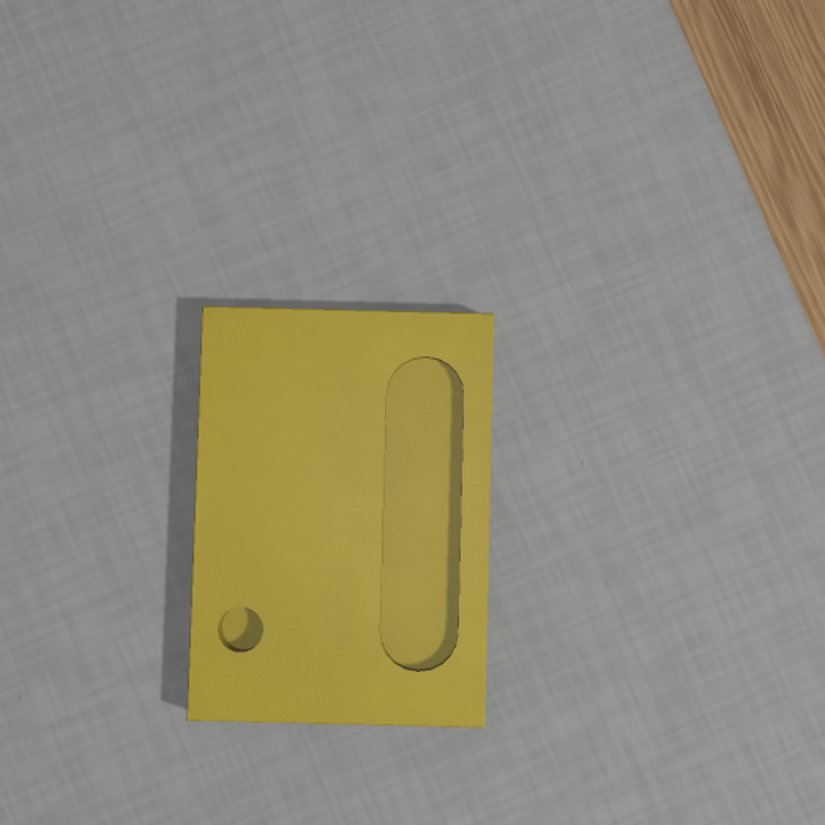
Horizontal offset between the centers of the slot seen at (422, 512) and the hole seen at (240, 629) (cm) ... 6.4 centimetres
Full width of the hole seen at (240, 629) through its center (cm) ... 1.4 centimetres
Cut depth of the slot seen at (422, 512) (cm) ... 0.4 centimetres
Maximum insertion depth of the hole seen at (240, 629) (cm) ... 0.6 centimetres
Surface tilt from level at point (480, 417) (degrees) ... 0°
